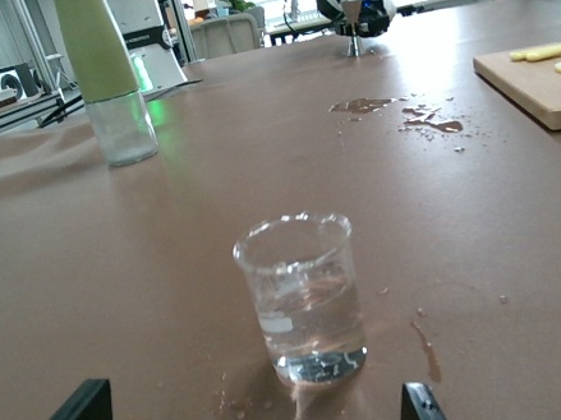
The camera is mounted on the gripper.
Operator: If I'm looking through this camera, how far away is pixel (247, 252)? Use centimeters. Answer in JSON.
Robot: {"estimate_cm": 21.6}
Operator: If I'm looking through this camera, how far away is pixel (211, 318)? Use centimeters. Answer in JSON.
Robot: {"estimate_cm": 27.1}
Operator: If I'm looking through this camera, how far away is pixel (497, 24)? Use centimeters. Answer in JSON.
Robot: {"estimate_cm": 108.4}
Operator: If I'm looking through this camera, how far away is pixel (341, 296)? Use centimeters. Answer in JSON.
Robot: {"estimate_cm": 20.3}
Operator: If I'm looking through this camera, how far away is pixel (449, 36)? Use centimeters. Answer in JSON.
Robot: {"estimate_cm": 107.5}
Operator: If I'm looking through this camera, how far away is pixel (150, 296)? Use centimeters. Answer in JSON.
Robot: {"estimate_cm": 30.8}
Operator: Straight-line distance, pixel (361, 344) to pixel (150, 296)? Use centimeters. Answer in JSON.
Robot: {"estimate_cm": 15.0}
